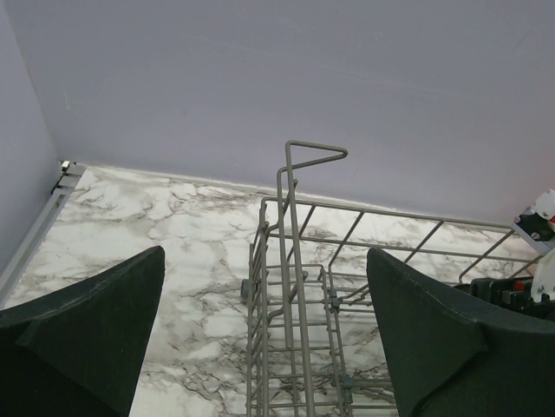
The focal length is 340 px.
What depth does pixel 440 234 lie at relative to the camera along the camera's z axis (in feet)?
2.136

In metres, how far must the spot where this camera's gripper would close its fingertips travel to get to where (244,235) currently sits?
0.405

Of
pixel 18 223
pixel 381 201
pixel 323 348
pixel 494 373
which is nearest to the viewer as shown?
pixel 494 373

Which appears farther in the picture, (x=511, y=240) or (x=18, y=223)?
(x=511, y=240)

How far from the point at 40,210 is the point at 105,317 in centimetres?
54.3

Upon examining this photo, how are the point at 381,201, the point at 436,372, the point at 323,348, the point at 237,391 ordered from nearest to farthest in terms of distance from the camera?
the point at 436,372 → the point at 237,391 → the point at 323,348 → the point at 381,201

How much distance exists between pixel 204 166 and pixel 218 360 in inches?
12.76

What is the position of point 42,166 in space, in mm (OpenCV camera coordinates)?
(-374, -73, 529)

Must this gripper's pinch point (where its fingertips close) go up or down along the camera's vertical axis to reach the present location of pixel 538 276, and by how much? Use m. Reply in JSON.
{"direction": "down", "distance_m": 0.030}

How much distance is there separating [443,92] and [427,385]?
510 mm

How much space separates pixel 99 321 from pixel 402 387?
94 millimetres

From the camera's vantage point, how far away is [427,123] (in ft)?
1.766

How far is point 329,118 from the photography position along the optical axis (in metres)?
0.531

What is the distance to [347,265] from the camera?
0.556 m

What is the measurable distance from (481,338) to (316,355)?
41.3 cm

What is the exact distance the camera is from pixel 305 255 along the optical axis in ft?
1.800

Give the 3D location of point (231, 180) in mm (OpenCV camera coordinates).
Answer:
(-90, -59, 621)

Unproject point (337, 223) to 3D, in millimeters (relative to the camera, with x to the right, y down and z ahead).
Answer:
(103, 20, 613)

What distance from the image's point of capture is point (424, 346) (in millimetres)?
90

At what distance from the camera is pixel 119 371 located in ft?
0.352

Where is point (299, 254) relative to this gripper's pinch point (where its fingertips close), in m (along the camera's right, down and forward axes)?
(0.021, 0.012, 0.105)

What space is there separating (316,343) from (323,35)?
407 millimetres

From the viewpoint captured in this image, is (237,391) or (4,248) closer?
(237,391)

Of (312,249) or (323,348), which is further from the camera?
(312,249)

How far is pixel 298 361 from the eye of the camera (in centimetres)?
43.4

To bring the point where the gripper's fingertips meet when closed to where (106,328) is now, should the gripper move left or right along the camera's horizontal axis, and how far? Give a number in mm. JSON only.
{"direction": "left", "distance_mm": 45}

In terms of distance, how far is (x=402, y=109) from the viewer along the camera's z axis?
52.0 centimetres
